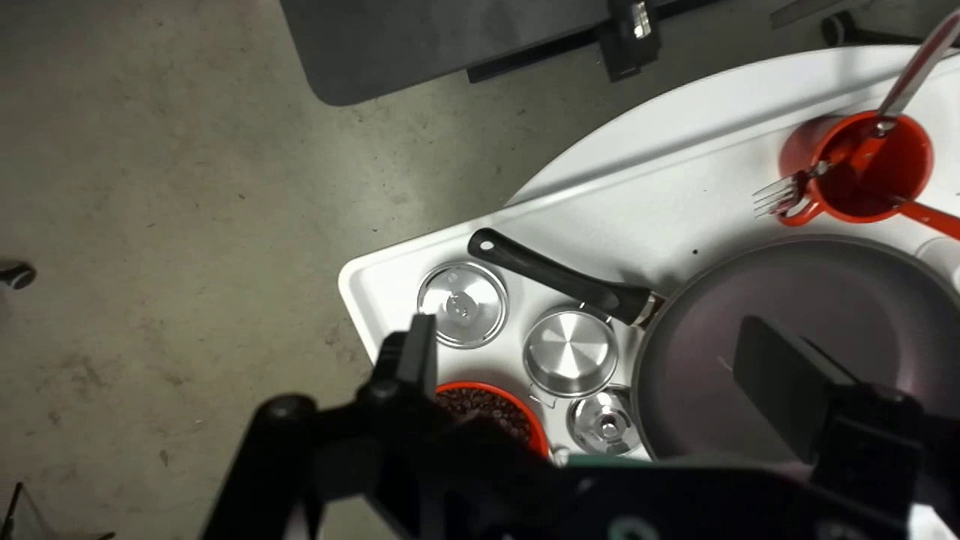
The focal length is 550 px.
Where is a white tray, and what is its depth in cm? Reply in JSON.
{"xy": [645, 180], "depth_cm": 54.8}
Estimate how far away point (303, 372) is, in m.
1.564
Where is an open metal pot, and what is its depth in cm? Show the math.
Pixel: (572, 352)
Opposite edges: (523, 354), (617, 354)
Apparent size = 617 - 523 = 94 px
True size ≈ 10.1 cm
Depth = focal length * true size / apparent size = 550 * 10.1 / 94 = 59.1 cm
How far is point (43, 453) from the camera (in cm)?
173.5
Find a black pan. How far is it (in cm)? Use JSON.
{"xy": [697, 323], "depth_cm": 57.6}
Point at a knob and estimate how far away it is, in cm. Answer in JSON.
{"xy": [607, 427], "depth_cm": 61.4}
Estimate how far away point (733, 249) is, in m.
0.559
